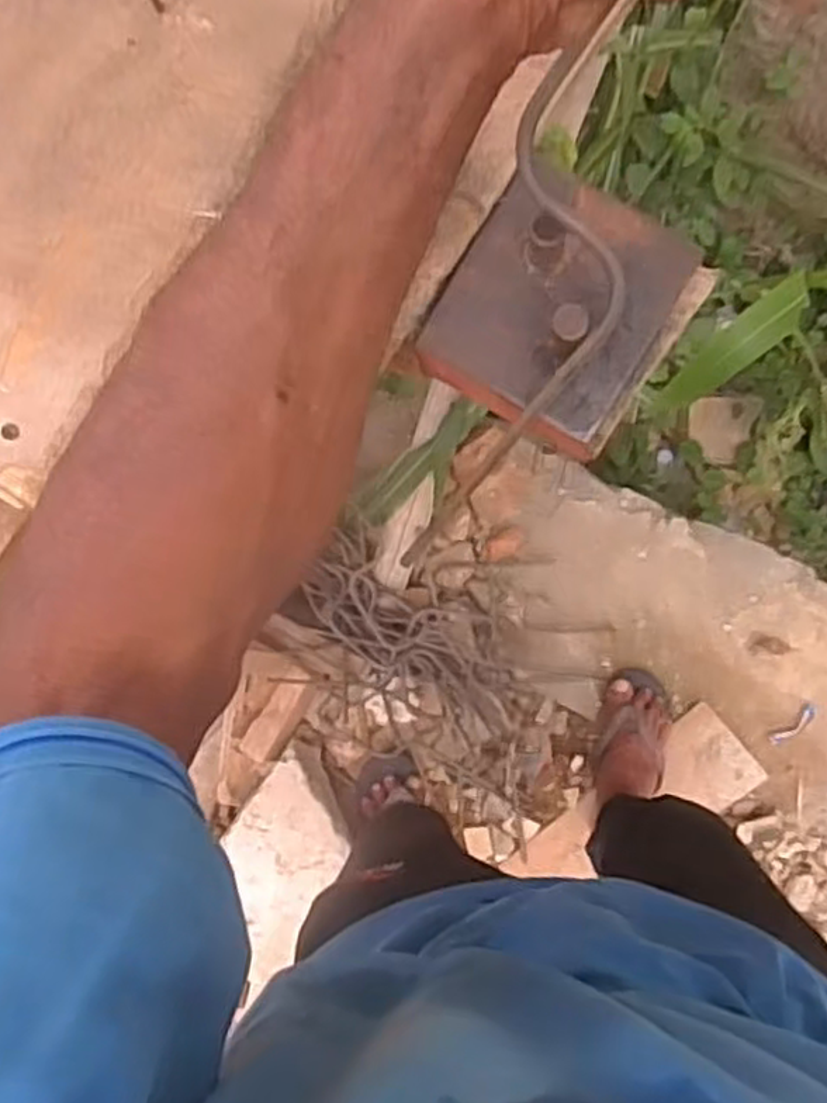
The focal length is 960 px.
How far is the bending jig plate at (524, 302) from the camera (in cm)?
41.1
